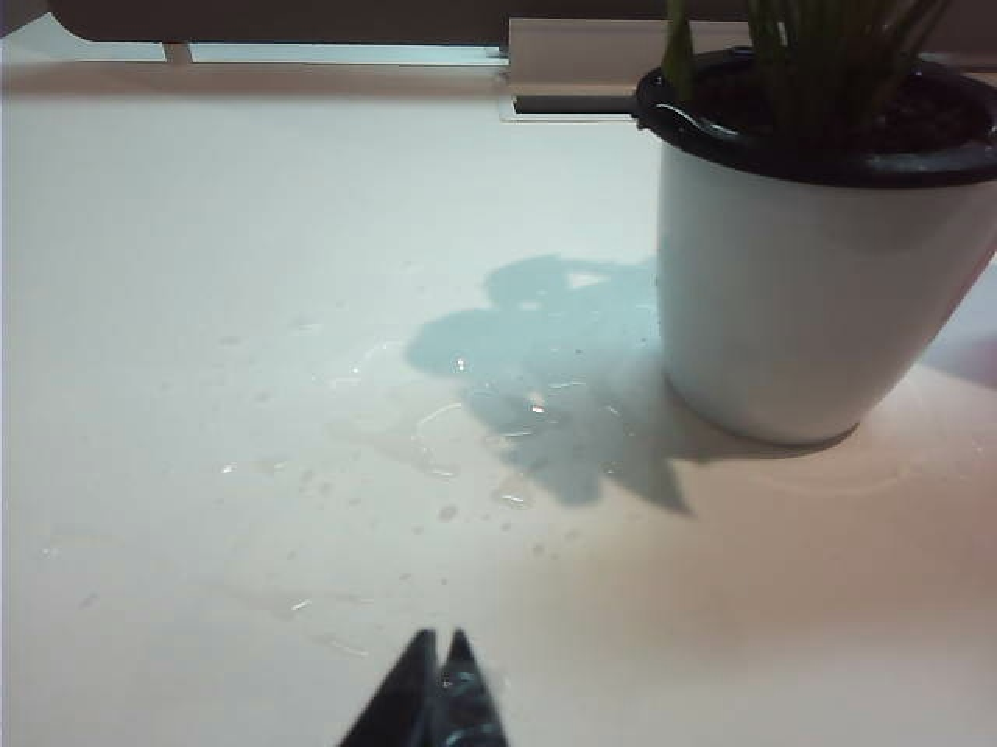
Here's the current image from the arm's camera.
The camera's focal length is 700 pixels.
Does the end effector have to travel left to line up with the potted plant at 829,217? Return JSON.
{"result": false}
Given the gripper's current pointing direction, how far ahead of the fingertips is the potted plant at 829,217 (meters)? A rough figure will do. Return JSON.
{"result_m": 0.14}
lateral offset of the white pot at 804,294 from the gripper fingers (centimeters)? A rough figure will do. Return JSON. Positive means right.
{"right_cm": 10}
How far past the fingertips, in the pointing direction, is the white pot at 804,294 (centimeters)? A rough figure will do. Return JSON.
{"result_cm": 15}
